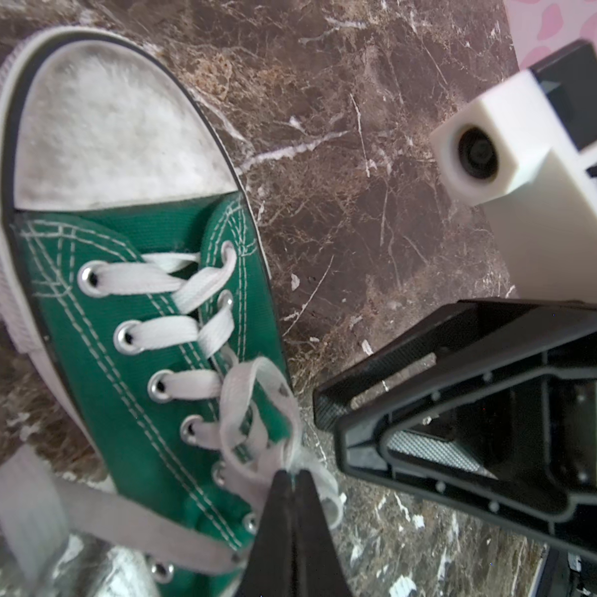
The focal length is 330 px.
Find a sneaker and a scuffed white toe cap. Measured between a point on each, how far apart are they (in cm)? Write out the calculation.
Sneaker: pixel (125, 264), depth ≈ 9.6 cm
Scuffed white toe cap: pixel (115, 140), depth ≈ 9.9 cm
Gap across the image ≈ 3.5 cm
Depth gap = 9.9 - 9.6 = 0.3 cm
Distance = √(gap across the image² + depth gap²) = √(3.5² + 0.3²) = 3.5 cm
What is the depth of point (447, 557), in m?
0.248
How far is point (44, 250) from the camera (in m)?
0.089
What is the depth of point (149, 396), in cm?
10.2
